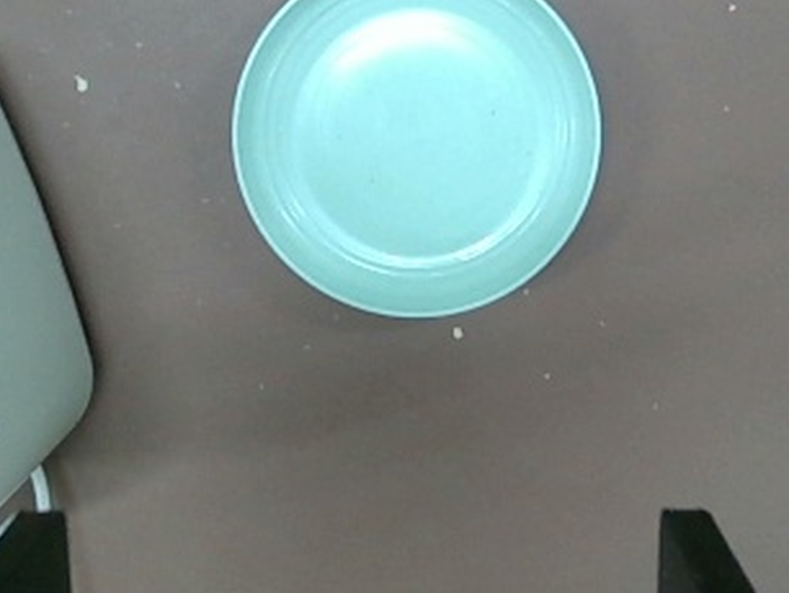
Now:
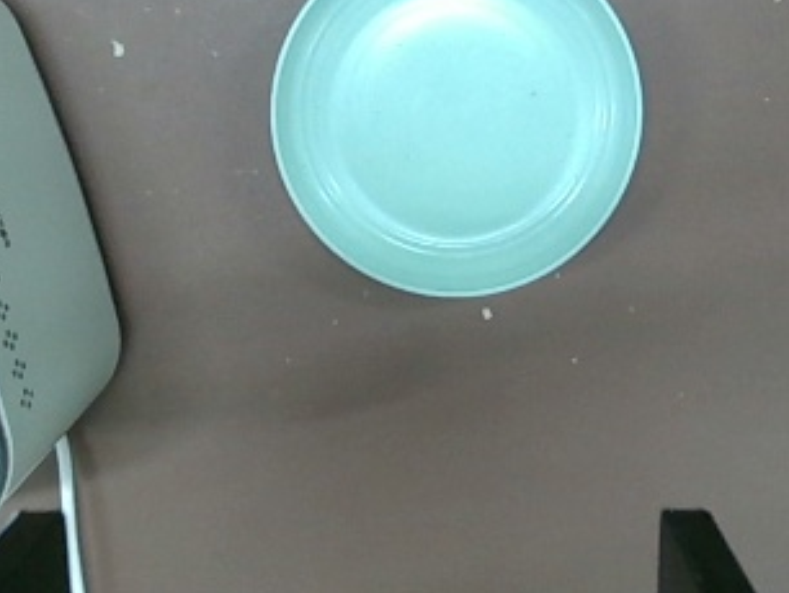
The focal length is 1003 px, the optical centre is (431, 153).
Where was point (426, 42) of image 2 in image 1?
[385, 65]
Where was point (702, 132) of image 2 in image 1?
[664, 144]
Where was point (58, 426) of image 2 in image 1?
[27, 460]
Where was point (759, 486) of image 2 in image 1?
[738, 495]
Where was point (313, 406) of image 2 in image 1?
[288, 432]
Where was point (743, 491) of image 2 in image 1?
[723, 501]
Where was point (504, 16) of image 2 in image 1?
[460, 37]
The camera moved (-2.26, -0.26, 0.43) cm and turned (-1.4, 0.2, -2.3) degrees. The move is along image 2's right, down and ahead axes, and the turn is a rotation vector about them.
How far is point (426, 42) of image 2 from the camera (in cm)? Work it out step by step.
Match in image 1: (385, 65)
Lens distortion: small
With the camera's turn undone = (385, 65) rotated by (1.4, -0.2, 2.3) degrees = (385, 38)
Shift in x = 385 - 426 = -41 px
Pixels from centre = 385 - 431 = -46 px
Depth = (focal length * move right - pixels from centre * move ahead) / shift = (1003 * (-2.26) - (-46) * 0.43) / (-41) = (-2266.78 - (-19.78)) / (-41) = -2247 / (-41) = 54.8 cm
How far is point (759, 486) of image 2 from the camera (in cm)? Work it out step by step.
Match in image 1: (738, 495)
Lens distortion: small
With the camera's turn undone = (738, 495) rotated by (1.4, -0.2, 2.3) degrees = (718, 479)
Shift in x = 718 - 759 = -41 px
Pixels from centre = 718 - 431 = 287 px
Depth = (focal length * move right - pixels from centre * move ahead) / shift = (1003 * (-2.26) - 287 * 0.43) / (-41) = (-2266.78 - 123.41) / (-41) = -2390.19 / (-41) = 58.3 cm
